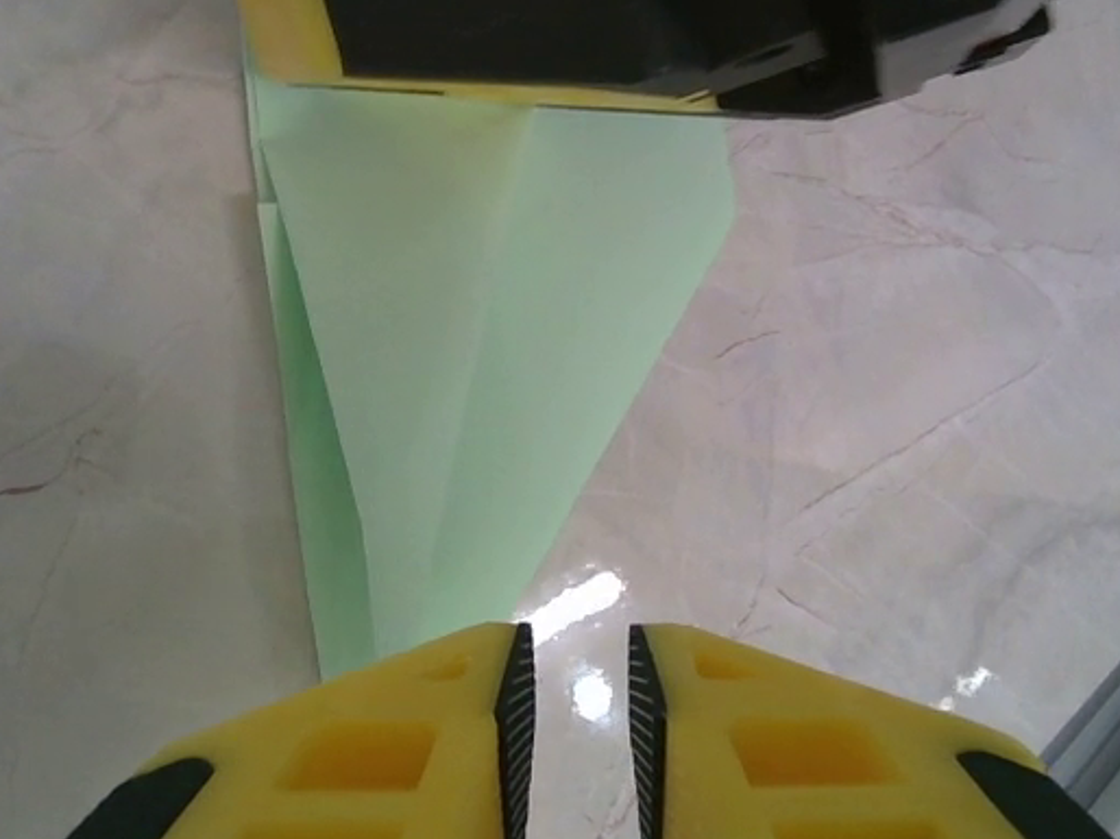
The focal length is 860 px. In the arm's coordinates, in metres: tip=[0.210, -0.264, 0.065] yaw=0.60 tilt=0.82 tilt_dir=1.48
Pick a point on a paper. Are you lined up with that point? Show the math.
Paper: at (487, 269)
Where the gripper would land if it went straight down: (406, 608)
Gap right in the image ≈ 0.012 m
Gap up in the image ≈ 0.053 m
Image right, in the arm's axes = (cos(yaw), sin(yaw)) = (cos(0.60), sin(0.60)) = (0.825, 0.565)
Image up, in the arm's axes = (-sin(yaw), cos(yaw)) = (-0.565, 0.825)
Move = gap right × image right + gap up × image up = 0.012 × (0.825, 0.565) + 0.053 × (-0.565, 0.825) = (-0.020, 0.051) m
New position = tip + move = (0.210, -0.264) + (-0.020, 0.051) = (0.190, -0.213) m
Length of the move = √((-0.020)² + 0.051²) = 0.055 m
Lined up (within 0.02 m)? 0.055 ≥ 0.02, so no
